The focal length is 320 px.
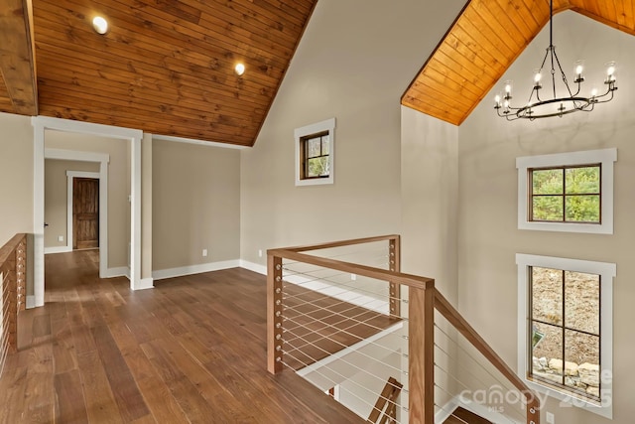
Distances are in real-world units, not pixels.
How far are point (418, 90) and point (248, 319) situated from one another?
10.9 ft

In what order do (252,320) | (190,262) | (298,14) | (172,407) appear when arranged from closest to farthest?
1. (172,407)
2. (252,320)
3. (298,14)
4. (190,262)

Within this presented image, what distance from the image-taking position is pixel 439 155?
4.44 m

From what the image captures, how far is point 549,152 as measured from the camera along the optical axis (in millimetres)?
4121

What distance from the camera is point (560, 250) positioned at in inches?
161

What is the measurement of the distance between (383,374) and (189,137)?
4.69m

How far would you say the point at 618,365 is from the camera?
3697 millimetres

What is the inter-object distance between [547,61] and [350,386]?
207 inches

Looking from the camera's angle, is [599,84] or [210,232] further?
[210,232]

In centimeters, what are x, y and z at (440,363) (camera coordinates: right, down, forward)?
(176, 218, 454)

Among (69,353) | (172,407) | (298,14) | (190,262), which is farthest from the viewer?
(190,262)

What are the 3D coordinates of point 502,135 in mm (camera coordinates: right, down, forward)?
(2633, -1087, 4512)

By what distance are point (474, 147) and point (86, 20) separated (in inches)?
204

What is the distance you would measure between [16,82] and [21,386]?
2482mm

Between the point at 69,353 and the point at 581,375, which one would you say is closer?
the point at 69,353

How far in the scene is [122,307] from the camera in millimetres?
3994

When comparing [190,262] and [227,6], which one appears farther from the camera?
[190,262]

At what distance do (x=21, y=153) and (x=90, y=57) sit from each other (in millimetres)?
1467

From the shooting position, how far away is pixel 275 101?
18.2 feet

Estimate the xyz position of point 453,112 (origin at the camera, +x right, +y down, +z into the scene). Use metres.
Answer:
(1.98, -1.44, 4.59)

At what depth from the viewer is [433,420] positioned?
1574mm

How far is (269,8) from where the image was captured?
14.2ft

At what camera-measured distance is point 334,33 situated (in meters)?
4.44
